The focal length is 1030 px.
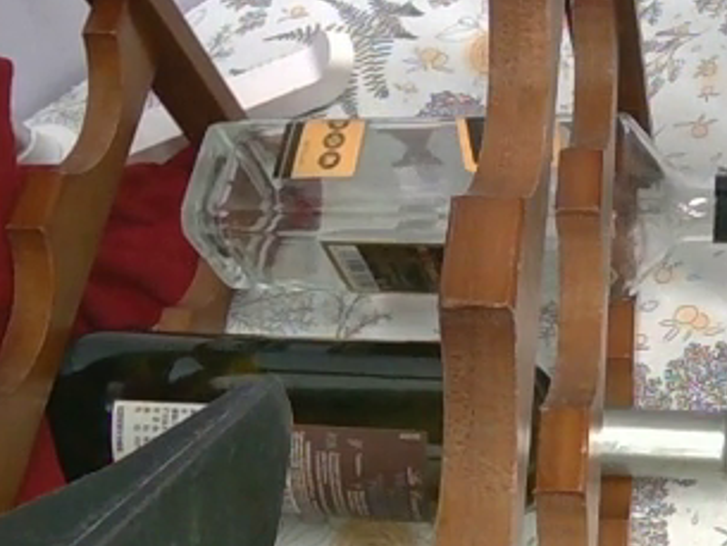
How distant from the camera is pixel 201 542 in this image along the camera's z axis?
0.379ft

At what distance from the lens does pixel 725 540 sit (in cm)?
40.6

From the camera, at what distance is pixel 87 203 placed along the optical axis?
42.8 centimetres

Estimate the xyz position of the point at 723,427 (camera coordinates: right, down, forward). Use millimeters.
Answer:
(142, 62, 390)

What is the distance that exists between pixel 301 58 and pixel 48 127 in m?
0.146

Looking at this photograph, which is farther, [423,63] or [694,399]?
[423,63]

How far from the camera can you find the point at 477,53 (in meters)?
0.587

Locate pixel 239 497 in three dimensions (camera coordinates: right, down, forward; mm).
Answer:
(-14, 27, 129)

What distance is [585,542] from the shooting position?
287mm

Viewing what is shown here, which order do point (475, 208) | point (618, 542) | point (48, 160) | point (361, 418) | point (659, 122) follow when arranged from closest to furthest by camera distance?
1. point (475, 208)
2. point (618, 542)
3. point (361, 418)
4. point (659, 122)
5. point (48, 160)

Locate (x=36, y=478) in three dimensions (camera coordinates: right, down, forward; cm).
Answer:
(-11.8, 7.6, 40.7)

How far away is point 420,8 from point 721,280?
260 mm

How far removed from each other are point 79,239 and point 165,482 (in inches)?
12.92

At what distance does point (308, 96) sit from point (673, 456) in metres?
0.300

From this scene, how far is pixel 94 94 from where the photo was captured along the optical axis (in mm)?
450

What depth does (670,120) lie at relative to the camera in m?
0.521

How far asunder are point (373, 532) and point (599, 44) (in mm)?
227

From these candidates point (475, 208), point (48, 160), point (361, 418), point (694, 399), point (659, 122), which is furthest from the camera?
point (48, 160)

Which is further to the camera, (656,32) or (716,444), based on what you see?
(656,32)

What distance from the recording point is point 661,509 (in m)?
0.421

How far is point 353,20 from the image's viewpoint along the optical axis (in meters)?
0.632

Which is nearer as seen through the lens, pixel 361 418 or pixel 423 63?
pixel 361 418

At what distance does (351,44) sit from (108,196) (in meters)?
0.198
